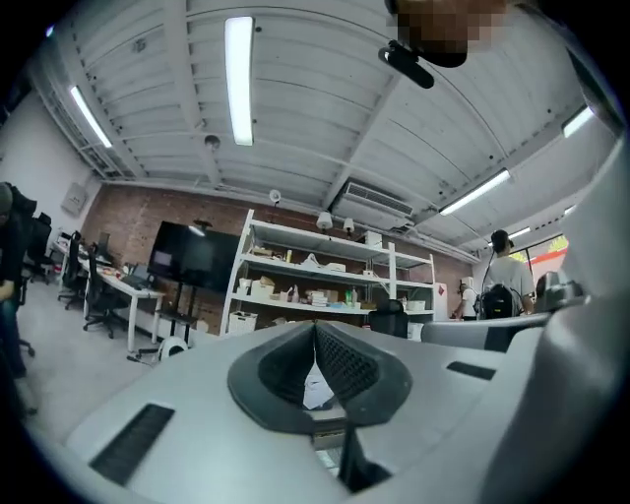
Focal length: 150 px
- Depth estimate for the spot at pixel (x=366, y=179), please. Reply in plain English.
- The range from the camera to the spot at pixel (x=366, y=179) is 2.10 m.
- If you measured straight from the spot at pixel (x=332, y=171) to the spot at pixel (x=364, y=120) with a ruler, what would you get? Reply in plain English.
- The direct distance between the spot at pixel (x=332, y=171) and the spot at pixel (x=364, y=120) works out to 0.89 m.
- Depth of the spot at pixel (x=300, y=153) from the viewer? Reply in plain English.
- The spot at pixel (x=300, y=153) is at a depth of 1.81 m.
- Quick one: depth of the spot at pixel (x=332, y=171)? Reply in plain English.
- Along the camera's viewing axis, the spot at pixel (x=332, y=171) is 2.08 m out.
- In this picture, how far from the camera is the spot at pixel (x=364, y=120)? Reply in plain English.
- Measured from the camera, the spot at pixel (x=364, y=120) is 1.26 m away.
